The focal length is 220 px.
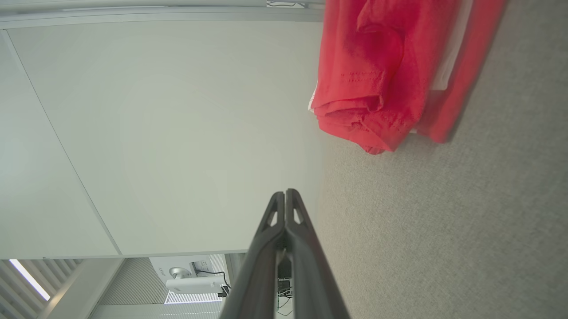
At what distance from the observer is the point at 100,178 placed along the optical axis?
2.702ft

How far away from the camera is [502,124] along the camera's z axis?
0.119m

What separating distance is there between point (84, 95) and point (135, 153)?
0.757ft

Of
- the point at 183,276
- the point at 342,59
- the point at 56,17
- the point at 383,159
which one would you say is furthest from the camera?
the point at 183,276

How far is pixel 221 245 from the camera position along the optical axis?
1.058 meters

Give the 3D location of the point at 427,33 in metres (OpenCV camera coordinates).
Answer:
(0.087, -0.087, 0.128)

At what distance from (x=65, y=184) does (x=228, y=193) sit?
61.7 cm

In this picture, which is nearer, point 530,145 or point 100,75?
point 530,145

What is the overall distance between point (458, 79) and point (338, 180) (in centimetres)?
24.5

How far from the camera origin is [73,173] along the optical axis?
2.612 ft

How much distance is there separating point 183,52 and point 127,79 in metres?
0.200

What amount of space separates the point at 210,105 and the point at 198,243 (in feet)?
2.132

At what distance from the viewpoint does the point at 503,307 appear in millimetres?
125

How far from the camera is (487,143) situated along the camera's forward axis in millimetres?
127

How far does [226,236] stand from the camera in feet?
3.402

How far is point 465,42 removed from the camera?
0.128 metres

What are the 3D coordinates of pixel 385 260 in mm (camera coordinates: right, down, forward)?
(110, 91, 235)

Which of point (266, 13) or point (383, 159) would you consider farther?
point (266, 13)

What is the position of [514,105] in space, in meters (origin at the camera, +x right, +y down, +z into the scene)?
(0.124, -0.039, 0.112)

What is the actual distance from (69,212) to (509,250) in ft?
4.154

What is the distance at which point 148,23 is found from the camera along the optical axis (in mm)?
613

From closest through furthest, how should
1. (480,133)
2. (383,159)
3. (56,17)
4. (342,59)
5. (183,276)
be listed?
(480,133)
(342,59)
(383,159)
(56,17)
(183,276)

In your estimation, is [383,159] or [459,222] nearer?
[459,222]
